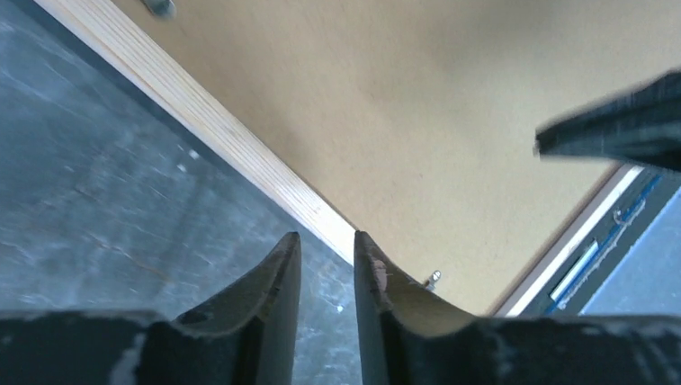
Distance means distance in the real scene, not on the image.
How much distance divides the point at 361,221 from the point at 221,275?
0.251 feet

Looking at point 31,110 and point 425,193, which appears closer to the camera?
point 31,110

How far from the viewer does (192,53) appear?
0.453 feet

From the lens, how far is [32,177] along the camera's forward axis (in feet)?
0.448

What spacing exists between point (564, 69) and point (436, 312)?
0.789ft

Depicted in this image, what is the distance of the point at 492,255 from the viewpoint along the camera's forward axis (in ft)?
0.935

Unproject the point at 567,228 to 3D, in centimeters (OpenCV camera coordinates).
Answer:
(18.5, 2.9, 32.1)

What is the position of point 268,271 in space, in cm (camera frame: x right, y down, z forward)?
(-1.9, 2.0, 10.0)

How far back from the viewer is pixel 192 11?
13.4 centimetres

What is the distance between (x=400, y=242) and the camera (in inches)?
9.10

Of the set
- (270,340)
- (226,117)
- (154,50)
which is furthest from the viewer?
(226,117)

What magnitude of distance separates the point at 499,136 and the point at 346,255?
123 millimetres

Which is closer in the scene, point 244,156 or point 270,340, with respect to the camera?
point 270,340

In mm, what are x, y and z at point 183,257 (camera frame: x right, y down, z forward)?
(-73, 30, 177)

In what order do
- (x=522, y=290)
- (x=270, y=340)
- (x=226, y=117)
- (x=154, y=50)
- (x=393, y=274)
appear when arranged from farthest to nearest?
1. (x=522, y=290)
2. (x=226, y=117)
3. (x=154, y=50)
4. (x=393, y=274)
5. (x=270, y=340)

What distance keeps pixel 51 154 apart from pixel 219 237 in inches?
2.94

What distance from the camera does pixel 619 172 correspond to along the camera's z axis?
1.058 feet

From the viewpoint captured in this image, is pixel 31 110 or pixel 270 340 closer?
pixel 270 340

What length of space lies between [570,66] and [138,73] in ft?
0.834

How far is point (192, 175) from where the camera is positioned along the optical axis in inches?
6.49

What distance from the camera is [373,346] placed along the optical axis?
0.082 meters

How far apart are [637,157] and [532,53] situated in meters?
0.111

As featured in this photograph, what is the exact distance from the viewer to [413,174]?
0.217m
